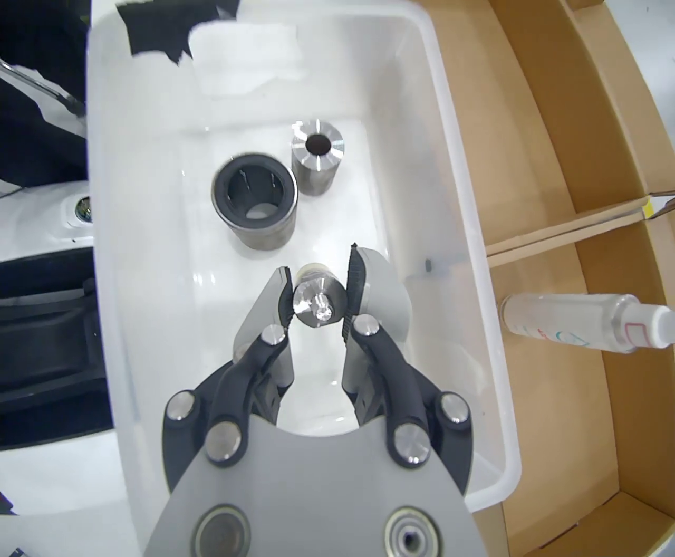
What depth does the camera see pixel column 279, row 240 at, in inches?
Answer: ~7.7 in
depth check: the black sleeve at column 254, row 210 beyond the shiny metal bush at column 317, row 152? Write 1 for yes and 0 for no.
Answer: 1
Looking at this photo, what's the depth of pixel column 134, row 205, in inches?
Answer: ~5.9 in
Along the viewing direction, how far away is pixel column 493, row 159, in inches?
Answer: ~9.9 in
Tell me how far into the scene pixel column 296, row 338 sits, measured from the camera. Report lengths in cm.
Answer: ~21.6 cm
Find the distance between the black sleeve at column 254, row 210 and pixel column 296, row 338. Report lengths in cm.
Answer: ~11.5 cm
